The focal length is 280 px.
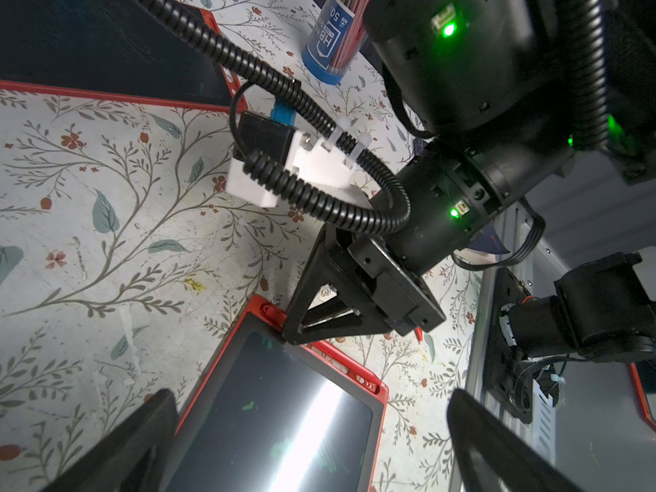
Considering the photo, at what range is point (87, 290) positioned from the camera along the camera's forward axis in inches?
6.35

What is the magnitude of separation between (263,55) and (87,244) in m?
0.299

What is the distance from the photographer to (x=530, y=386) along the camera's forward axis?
1.160 feet

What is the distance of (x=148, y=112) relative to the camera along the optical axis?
0.755ft

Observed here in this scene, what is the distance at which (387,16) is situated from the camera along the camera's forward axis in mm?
101

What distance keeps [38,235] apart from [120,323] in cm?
7.0

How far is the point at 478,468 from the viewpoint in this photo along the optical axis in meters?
0.084

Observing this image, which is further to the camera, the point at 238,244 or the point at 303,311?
the point at 238,244

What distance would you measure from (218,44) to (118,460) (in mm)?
129

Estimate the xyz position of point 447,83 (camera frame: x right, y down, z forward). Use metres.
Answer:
(0.046, -0.059, 0.111)

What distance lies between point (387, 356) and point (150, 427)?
8.76 inches

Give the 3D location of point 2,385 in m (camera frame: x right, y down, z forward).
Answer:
(-0.163, 0.065, 0.128)

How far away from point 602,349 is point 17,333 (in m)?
0.465

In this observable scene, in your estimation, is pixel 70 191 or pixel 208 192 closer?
pixel 70 191

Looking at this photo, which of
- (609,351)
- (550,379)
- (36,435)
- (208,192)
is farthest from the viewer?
(550,379)

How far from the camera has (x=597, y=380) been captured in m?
0.475

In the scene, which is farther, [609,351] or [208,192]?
[609,351]

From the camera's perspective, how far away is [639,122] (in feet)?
0.386

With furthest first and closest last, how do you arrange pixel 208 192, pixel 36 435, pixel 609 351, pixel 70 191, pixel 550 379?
pixel 550 379 > pixel 609 351 > pixel 208 192 > pixel 70 191 > pixel 36 435

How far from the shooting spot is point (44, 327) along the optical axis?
0.145 meters

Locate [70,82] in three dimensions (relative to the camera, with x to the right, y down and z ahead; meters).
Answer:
(-0.198, -0.118, 0.200)

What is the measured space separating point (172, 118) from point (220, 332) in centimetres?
18.3

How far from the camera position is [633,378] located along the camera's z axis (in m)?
0.544
